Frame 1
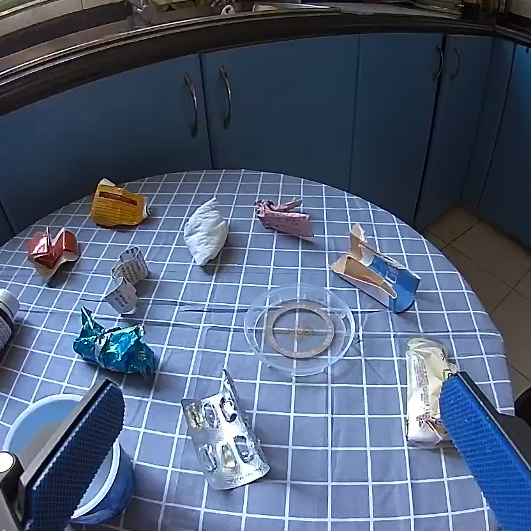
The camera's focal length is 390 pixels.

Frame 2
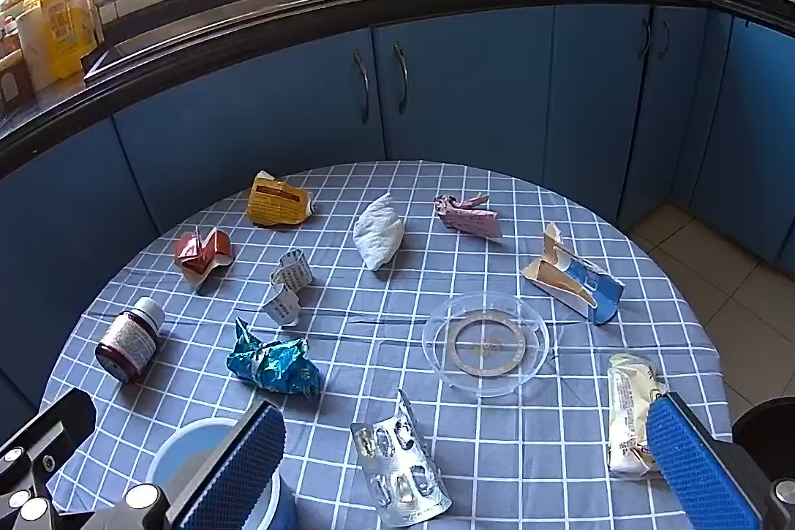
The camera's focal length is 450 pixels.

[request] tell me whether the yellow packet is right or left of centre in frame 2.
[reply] Left.
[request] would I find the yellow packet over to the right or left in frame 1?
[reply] Left.
